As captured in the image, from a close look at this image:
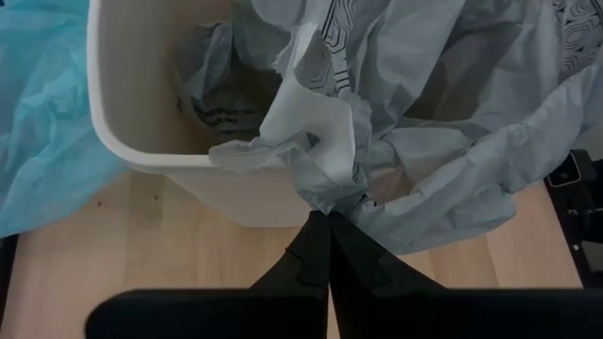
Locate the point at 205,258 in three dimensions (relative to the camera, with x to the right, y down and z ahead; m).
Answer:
(-0.120, 0.106, 0.374)

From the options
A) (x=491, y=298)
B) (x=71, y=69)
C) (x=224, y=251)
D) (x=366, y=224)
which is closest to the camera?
(x=491, y=298)

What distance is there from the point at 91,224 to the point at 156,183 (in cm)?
8.9

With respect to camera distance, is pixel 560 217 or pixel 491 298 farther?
pixel 560 217

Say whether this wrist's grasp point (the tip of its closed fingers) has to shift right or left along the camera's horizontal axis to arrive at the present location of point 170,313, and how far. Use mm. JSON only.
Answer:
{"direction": "left", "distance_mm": 26}

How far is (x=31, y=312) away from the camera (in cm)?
33.4

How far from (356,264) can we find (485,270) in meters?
0.414

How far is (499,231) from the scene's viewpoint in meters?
0.416

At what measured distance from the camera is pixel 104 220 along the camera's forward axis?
0.376 metres

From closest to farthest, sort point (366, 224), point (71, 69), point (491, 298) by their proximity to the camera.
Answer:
point (491, 298) < point (366, 224) < point (71, 69)

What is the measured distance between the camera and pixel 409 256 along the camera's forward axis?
1.296 feet

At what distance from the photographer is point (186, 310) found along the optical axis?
35 mm

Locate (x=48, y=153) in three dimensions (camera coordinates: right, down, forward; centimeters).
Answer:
(-21.8, -1.6, 25.8)

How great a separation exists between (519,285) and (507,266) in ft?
0.087

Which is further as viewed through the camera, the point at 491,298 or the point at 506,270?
the point at 506,270

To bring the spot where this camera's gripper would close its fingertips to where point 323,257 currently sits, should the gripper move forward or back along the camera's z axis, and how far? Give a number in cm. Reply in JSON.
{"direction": "back", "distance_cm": 3.8}

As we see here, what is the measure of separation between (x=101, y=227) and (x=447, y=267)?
1.444ft

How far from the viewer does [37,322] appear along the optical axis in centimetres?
33.1

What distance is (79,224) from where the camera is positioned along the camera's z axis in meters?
0.371

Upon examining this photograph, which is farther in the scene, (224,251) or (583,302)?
(224,251)

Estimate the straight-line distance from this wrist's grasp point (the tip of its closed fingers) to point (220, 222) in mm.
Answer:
306

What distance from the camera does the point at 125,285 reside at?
35.5 cm

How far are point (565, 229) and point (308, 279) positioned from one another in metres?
0.518

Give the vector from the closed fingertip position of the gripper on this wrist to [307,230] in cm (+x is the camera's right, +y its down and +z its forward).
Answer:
(-0.9, -0.2, -2.2)

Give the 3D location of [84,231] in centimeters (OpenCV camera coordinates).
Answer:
(-26.8, 7.2, 36.9)

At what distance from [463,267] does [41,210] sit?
1.569ft

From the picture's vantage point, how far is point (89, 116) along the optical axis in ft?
0.871
